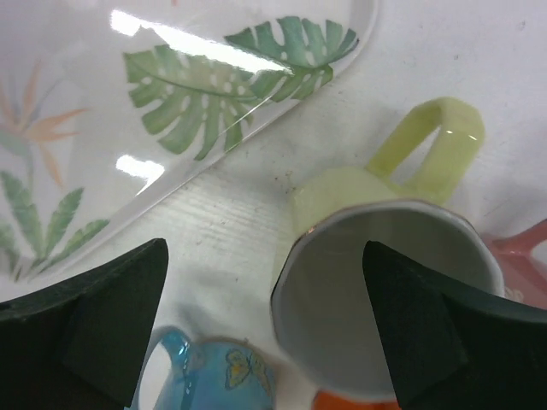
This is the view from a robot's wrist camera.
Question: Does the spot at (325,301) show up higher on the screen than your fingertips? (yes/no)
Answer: No.

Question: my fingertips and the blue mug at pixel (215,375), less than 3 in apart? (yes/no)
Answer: No.

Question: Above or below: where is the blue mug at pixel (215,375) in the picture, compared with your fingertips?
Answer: Below.

